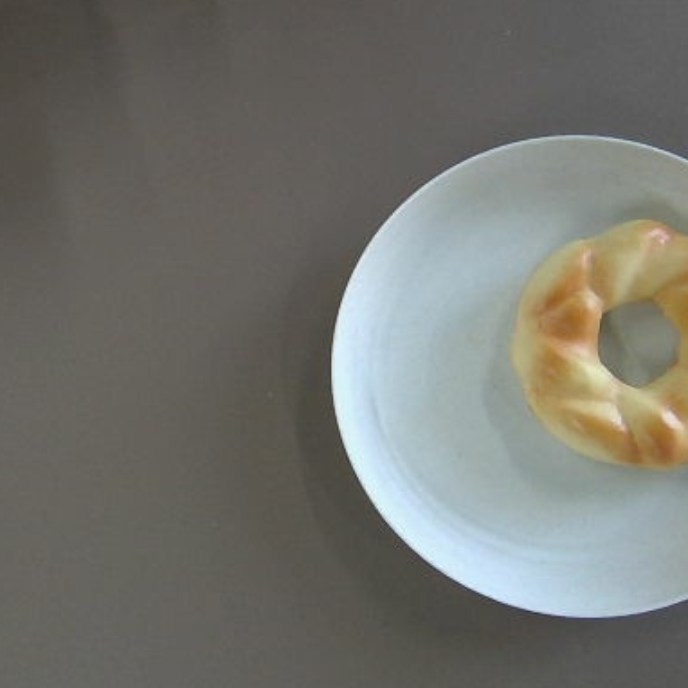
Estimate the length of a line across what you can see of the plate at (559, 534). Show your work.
Actual span: about 20.2 cm
Edge pixels: (578, 137), (578, 615)
Span in the image = 615 - 137 = 478 px
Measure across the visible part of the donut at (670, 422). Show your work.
Actual span: about 10.0 cm
Edge pixels: (603, 460), (684, 234)
Span in the image = sqrt((684 - 603)^2 + (460 - 234)^2) = 240 px
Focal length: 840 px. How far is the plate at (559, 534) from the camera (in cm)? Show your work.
Distance = focal length * actual span / span in the image = 840 * 20.2 / 478 = 35.5 cm
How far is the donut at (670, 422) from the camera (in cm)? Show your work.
Distance = focal length * actual span / span in the image = 840 * 10.0 / 240 = 35.0 cm
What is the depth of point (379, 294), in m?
0.372
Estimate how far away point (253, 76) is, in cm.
40.3
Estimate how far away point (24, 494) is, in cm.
39.5
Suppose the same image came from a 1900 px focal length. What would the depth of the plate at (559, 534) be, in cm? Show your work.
Distance = focal length * actual span / span in the image = 1900 * 20.2 / 478 = 80.3 cm
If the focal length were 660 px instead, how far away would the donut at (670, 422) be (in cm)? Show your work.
Distance = focal length * actual span / span in the image = 660 * 10.0 / 240 = 27.5 cm
